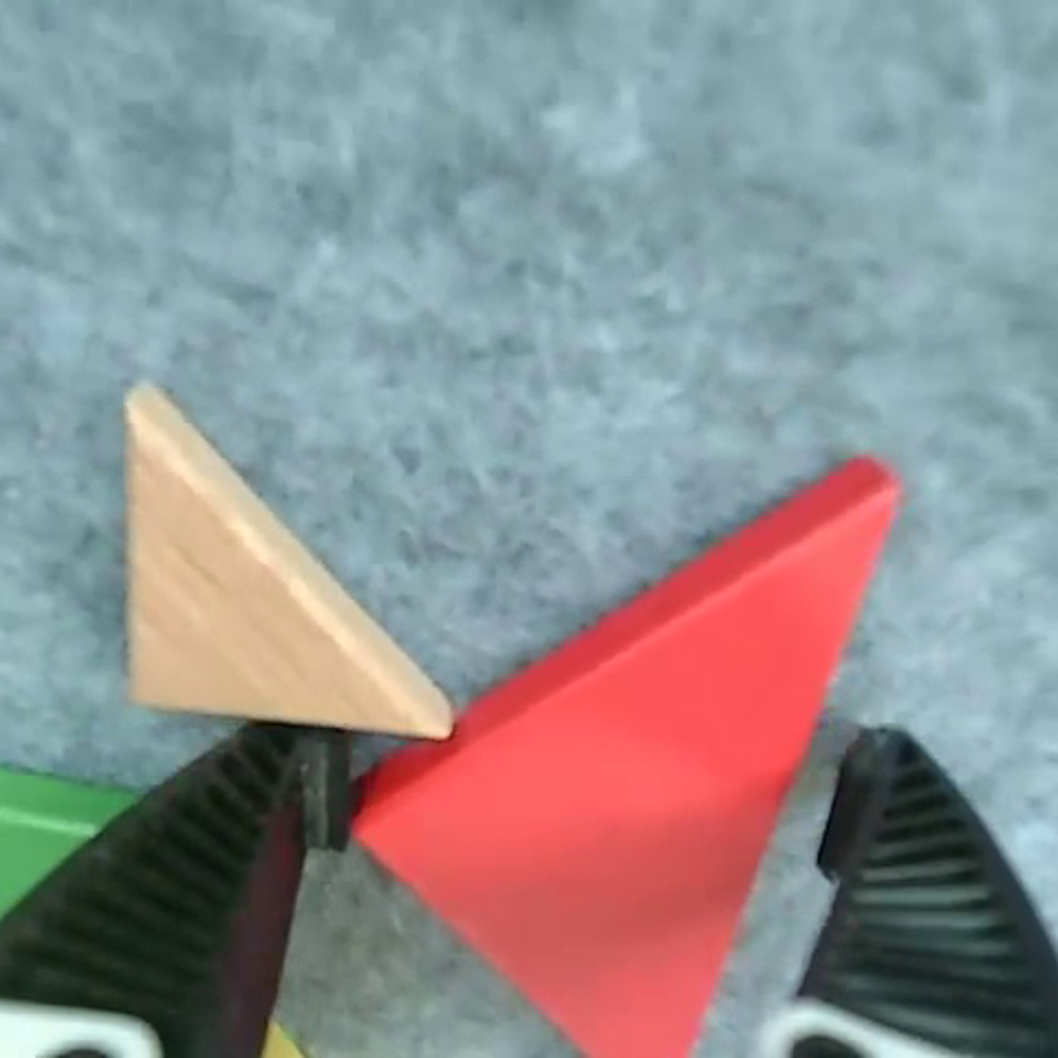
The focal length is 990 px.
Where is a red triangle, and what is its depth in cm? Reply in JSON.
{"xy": [587, 827], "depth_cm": 11.3}
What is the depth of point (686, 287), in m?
0.095
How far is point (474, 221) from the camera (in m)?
0.093
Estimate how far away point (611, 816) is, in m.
0.112
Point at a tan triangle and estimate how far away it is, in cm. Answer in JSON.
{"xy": [243, 629], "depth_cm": 10.2}
